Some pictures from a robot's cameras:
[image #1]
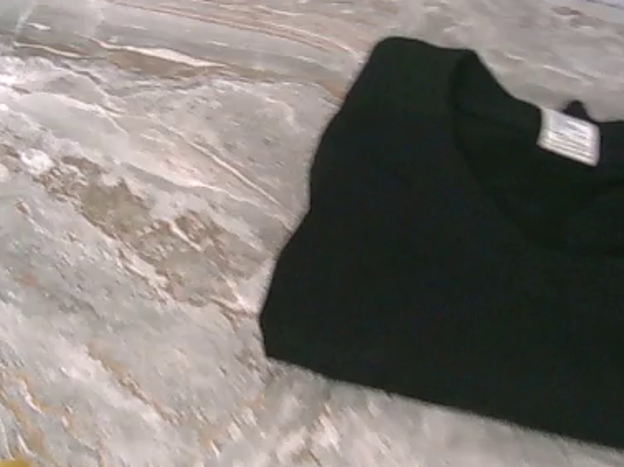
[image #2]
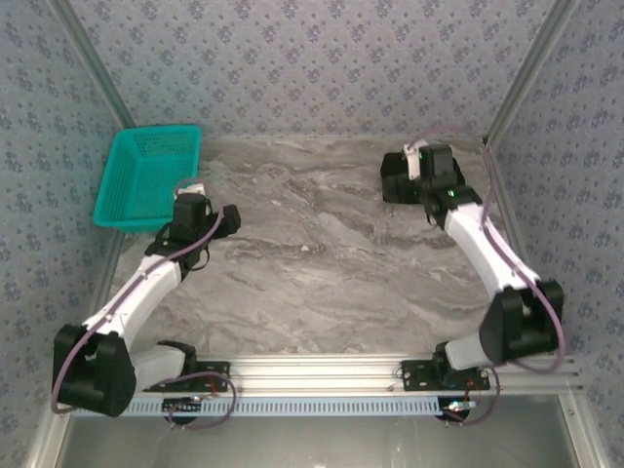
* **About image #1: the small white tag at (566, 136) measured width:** 3.0 centimeters.
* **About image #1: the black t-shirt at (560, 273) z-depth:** 28.5 centimeters.
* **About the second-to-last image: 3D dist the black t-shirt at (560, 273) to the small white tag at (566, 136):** 7.3 centimeters.
